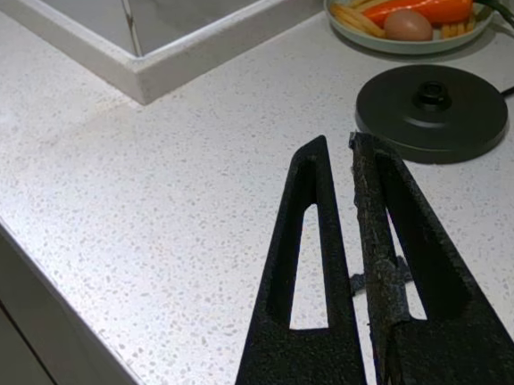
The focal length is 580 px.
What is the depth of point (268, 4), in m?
0.653
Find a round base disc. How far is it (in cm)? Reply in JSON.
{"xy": [430, 107], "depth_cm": 52.7}
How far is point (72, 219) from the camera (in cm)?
46.8
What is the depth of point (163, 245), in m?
0.444
